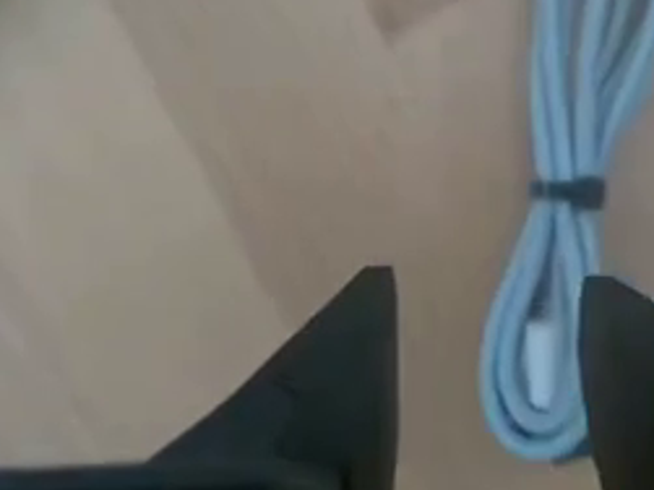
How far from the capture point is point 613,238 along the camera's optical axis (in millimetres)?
166

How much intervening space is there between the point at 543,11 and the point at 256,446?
0.399ft

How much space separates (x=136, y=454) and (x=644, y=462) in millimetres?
125

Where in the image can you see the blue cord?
(566, 183)

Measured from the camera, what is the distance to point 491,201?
6.63 inches

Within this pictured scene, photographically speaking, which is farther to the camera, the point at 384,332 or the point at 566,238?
the point at 566,238

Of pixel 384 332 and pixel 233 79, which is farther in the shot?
pixel 233 79

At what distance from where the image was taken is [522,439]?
158mm

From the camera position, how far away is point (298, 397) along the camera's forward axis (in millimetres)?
72

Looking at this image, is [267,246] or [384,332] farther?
[267,246]

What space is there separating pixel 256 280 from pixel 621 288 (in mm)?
94

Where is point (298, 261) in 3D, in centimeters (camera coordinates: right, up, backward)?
(-0.5, -0.3, -17.5)

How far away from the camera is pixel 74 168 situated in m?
0.18

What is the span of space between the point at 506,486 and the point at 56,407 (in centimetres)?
9.4

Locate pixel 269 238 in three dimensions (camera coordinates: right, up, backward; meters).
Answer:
(-0.011, 0.002, -0.175)

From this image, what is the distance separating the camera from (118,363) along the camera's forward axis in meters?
0.18

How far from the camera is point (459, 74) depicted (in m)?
0.17

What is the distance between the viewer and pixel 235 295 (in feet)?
0.58
